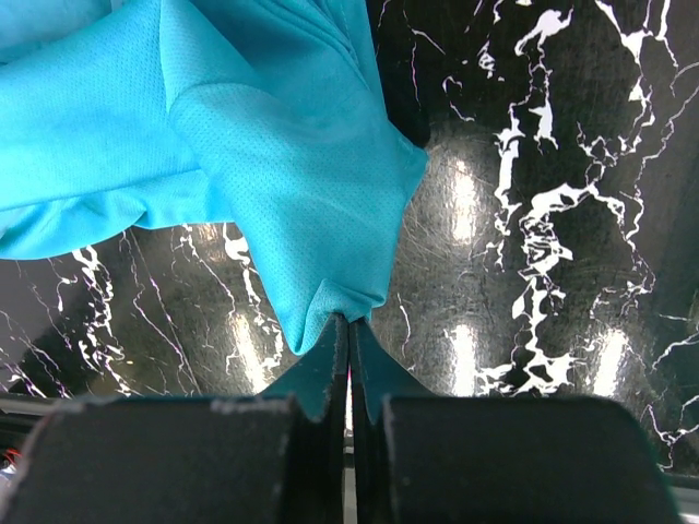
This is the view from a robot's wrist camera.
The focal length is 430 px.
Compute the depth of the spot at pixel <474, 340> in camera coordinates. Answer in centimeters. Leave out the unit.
27.0
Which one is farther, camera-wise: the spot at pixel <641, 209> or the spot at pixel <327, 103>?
spot at pixel <641, 209>
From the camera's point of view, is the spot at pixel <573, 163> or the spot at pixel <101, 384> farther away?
spot at pixel <101, 384>
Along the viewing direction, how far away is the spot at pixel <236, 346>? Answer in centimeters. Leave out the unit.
32.3
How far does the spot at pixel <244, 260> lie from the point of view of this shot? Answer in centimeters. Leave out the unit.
27.6
